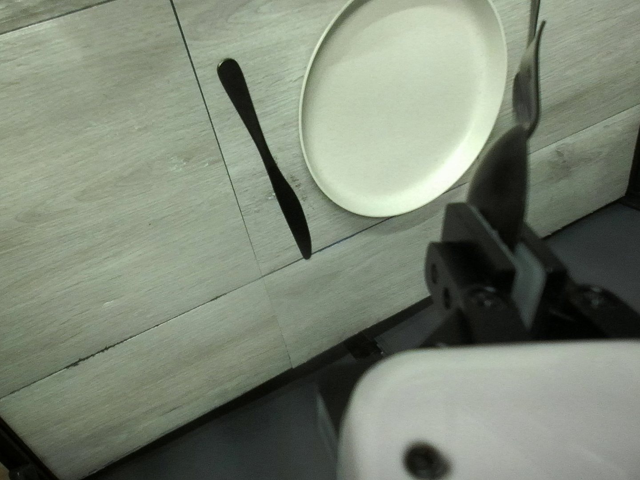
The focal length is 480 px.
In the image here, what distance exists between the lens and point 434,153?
1.874ft

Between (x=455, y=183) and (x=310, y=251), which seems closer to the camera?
(x=310, y=251)

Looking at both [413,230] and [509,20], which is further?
[413,230]

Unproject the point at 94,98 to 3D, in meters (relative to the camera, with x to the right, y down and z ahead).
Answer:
(-0.186, -0.116, 0.383)

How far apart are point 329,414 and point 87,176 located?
380 millimetres

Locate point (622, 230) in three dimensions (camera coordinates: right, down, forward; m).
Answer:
(0.457, -0.014, 0.766)

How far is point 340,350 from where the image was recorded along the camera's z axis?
0.691 meters

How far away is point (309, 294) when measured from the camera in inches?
23.21

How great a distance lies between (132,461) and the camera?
589 millimetres

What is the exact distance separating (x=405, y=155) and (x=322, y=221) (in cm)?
12.0

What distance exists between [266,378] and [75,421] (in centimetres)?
22.8

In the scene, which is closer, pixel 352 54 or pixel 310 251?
pixel 352 54

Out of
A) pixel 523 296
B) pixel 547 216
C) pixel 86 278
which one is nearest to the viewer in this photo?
pixel 523 296

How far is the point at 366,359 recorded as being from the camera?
726 millimetres

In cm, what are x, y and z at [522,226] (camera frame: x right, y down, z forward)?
(5.7, -0.4, 14.0)

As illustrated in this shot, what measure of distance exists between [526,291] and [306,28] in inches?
14.97

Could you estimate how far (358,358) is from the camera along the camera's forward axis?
720mm

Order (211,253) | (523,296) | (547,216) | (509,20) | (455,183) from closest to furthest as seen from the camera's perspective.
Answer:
(523,296)
(211,253)
(509,20)
(455,183)
(547,216)

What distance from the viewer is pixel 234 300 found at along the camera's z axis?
541 millimetres

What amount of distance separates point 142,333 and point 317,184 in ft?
0.803

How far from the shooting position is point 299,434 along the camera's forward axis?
0.635 meters

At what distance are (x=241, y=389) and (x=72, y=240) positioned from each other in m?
0.294

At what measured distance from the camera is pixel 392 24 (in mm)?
477
